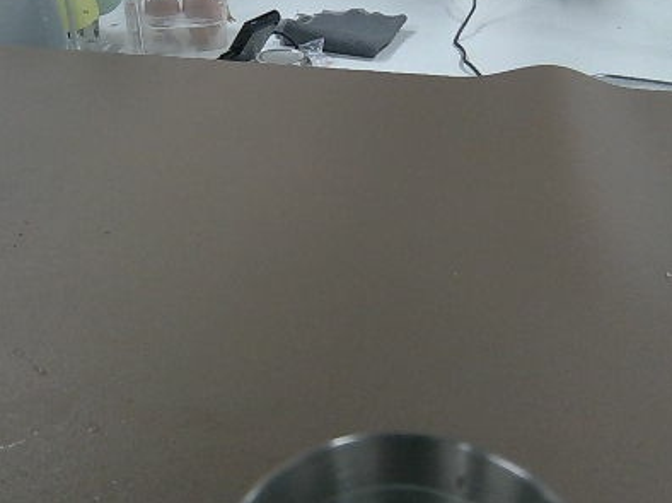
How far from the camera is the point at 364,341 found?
0.310 m

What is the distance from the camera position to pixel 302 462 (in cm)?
21.9

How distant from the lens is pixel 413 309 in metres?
0.327

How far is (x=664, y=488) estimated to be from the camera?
0.834ft

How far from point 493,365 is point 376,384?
0.045 meters

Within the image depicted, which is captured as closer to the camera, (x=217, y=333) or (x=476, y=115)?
(x=217, y=333)

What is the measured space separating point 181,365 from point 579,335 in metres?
0.153

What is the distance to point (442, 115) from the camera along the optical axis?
484 millimetres

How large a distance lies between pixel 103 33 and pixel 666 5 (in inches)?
28.44

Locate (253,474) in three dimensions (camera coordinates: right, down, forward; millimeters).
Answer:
(-26, 71, 257)

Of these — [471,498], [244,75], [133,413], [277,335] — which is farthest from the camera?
[244,75]

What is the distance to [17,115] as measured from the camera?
0.488 m

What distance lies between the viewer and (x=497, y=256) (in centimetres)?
35.8

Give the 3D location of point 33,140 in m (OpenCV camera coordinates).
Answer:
(-0.179, -0.065, 0.458)

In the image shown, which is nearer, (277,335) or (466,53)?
(277,335)

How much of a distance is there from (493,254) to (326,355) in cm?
10.0

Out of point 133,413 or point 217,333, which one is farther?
point 217,333

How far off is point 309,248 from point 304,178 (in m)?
0.067

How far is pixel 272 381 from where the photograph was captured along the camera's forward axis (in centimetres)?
29.2

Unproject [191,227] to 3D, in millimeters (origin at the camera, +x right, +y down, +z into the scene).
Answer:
(-69, -11, 379)

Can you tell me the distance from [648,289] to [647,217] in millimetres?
59

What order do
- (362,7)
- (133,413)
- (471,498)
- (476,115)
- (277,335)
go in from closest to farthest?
(471,498), (133,413), (277,335), (476,115), (362,7)

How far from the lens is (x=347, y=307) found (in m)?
0.328
